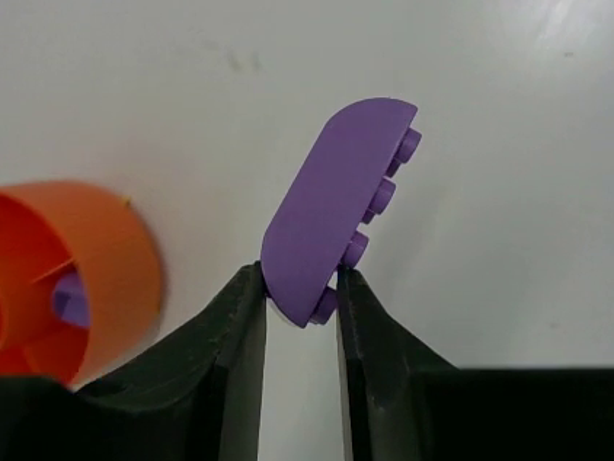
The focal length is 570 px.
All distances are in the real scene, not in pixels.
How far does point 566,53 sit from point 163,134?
280 mm

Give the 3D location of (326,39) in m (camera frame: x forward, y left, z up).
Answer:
(0.368, -0.013, 0.125)

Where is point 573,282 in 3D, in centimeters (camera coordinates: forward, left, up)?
(34.1, -16.2, -3.2)

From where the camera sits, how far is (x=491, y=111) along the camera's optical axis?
1.113ft

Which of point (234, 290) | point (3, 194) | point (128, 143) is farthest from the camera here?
point (128, 143)

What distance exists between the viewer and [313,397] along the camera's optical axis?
0.42 meters

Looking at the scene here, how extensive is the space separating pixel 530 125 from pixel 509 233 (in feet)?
0.22

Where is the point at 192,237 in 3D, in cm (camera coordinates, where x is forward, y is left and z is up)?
(43.4, 8.6, -0.5)

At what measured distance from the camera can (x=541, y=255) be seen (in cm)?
34.4

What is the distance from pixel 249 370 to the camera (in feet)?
0.40

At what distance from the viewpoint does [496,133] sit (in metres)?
0.34

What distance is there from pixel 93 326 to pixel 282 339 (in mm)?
131

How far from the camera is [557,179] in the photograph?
1.092 ft

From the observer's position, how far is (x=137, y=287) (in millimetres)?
404

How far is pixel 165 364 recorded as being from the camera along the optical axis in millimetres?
85

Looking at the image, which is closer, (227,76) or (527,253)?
(527,253)

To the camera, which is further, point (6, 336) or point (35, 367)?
point (35, 367)

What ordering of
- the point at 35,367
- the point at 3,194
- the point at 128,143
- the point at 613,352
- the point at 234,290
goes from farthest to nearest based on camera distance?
the point at 128,143
the point at 35,367
the point at 3,194
the point at 613,352
the point at 234,290

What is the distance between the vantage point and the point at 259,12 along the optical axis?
1.249 ft

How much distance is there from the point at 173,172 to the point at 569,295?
0.29 meters

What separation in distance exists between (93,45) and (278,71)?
0.15 metres

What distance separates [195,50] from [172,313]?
20.1 cm

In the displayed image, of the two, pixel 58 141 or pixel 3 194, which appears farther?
pixel 58 141
